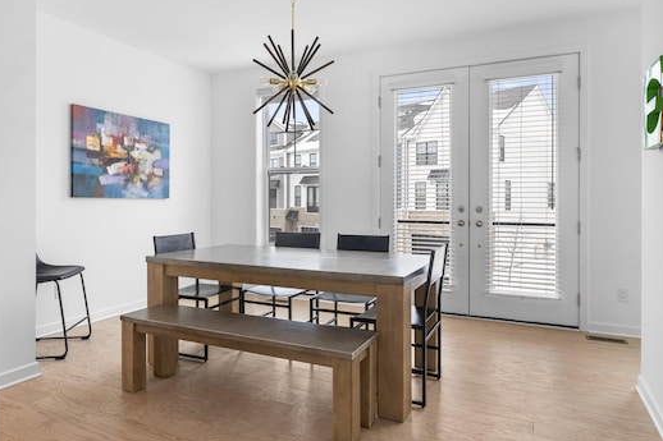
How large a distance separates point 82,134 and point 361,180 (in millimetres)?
2577

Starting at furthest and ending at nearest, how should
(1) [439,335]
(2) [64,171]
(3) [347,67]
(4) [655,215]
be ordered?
(3) [347,67] → (2) [64,171] → (1) [439,335] → (4) [655,215]

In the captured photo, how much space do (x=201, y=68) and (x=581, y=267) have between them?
172 inches

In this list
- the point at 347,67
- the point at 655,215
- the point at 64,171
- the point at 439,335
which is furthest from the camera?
the point at 347,67

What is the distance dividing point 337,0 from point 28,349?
3185 millimetres

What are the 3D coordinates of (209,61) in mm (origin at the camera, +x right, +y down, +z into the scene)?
(-1323, -1722, 5193)

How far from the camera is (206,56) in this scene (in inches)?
198

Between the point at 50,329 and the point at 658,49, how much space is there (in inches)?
179

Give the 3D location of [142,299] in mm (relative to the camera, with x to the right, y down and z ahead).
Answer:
(-1892, 792, 4884)

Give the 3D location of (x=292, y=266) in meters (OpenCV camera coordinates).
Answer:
(-0.22, 0.26, 2.71)

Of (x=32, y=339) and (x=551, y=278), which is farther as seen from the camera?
(x=551, y=278)

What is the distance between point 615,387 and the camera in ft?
9.42

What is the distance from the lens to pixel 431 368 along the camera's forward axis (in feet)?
10.1

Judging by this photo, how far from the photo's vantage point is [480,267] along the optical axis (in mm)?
4379

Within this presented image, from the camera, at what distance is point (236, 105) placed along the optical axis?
555 cm

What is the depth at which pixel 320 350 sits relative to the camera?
7.37ft

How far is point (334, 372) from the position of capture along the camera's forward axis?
87.8 inches

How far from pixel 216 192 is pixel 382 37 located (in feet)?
8.60

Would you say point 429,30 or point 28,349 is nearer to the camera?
point 28,349

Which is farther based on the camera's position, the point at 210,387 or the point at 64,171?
the point at 64,171

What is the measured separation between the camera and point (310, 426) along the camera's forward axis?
95.4 inches

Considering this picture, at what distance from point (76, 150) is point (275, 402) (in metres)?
2.81

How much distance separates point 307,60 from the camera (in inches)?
125
